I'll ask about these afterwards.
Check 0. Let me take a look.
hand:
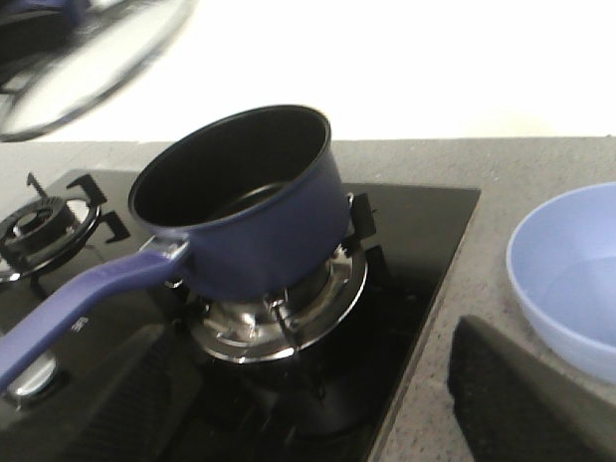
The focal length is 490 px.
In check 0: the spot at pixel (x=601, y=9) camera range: 42.5cm
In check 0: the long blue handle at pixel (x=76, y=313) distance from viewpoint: 26.6cm
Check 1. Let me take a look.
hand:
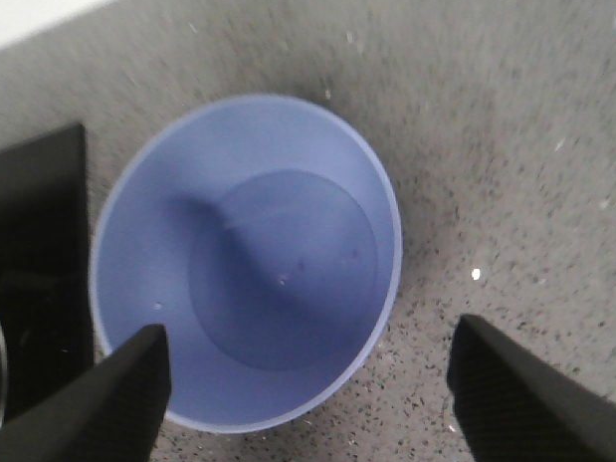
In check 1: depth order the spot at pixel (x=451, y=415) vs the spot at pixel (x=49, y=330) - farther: the spot at pixel (x=49, y=330)
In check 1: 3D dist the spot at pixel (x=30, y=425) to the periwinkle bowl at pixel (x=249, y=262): 21.4cm
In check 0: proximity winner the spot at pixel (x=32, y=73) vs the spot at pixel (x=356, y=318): the spot at pixel (x=32, y=73)
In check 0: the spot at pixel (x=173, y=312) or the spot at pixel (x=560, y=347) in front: the spot at pixel (x=560, y=347)
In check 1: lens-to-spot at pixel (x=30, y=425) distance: 7.4cm
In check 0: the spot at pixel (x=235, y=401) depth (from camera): 38.2cm
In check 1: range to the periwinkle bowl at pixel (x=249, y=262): 28.8cm
